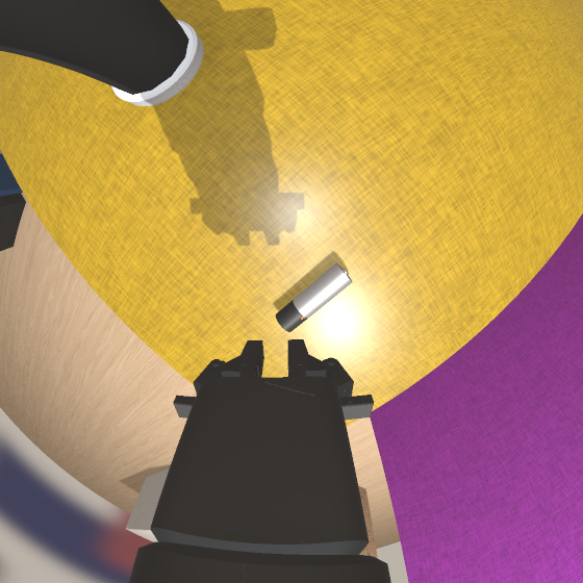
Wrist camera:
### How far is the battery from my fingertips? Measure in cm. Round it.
7 cm

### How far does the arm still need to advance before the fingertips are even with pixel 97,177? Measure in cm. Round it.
9 cm

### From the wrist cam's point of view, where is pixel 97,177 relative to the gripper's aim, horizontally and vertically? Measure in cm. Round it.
left by 18 cm and up by 12 cm

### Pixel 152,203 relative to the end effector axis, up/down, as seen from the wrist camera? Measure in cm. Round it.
up by 8 cm

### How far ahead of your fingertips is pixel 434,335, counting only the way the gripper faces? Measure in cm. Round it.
8 cm

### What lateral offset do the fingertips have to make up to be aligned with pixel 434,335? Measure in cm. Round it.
right by 16 cm

